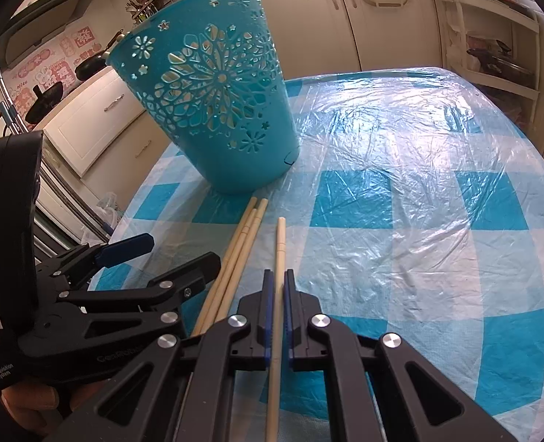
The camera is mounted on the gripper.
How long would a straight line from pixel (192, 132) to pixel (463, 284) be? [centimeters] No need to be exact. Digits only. 19
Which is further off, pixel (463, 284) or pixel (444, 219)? pixel (444, 219)
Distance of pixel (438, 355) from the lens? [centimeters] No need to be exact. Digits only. 7
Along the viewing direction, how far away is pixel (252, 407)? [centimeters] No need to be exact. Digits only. 9
